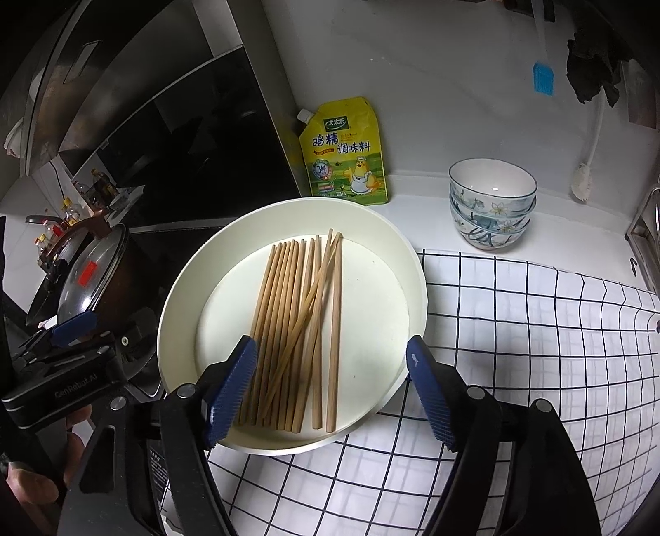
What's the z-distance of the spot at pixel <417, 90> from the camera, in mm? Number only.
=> 256
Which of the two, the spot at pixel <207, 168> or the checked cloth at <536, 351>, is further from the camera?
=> spot at pixel <207, 168>
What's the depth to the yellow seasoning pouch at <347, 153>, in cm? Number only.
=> 35.2
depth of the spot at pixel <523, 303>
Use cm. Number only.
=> 24.0
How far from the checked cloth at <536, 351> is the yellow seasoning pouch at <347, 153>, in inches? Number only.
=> 14.6
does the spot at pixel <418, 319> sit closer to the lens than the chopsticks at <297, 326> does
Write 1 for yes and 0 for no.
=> 1
